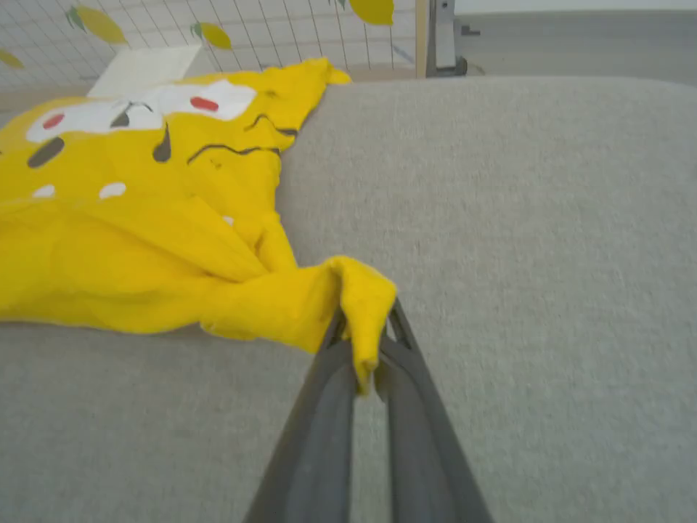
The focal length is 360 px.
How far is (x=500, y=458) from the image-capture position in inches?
5.90

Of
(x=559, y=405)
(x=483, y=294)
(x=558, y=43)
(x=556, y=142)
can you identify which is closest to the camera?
(x=559, y=405)

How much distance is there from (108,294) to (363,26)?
68.3cm

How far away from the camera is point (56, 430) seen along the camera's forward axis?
183mm

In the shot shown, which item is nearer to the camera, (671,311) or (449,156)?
(671,311)

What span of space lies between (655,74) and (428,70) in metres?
0.478

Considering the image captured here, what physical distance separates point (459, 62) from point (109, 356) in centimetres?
77.3

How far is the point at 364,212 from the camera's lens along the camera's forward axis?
0.729 ft

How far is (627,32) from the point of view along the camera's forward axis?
2.452 ft

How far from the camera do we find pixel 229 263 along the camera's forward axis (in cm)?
17.7

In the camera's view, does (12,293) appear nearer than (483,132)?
Yes

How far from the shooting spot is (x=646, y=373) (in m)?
0.158

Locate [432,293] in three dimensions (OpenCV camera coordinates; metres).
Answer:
(0.045, 0.017, 0.189)

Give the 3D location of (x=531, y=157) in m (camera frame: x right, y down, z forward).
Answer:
(0.119, -0.067, 0.229)

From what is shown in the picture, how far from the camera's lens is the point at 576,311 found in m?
0.175

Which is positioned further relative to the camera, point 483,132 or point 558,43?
point 558,43

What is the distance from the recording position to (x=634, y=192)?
0.208 meters

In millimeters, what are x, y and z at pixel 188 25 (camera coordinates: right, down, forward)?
(-325, -479, 718)

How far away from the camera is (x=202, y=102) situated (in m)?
0.276

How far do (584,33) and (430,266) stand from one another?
90.9 cm

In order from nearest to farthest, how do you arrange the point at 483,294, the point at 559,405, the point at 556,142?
the point at 559,405 < the point at 483,294 < the point at 556,142

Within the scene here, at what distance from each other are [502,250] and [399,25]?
0.624 metres

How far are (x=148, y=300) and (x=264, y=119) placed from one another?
0.157 metres
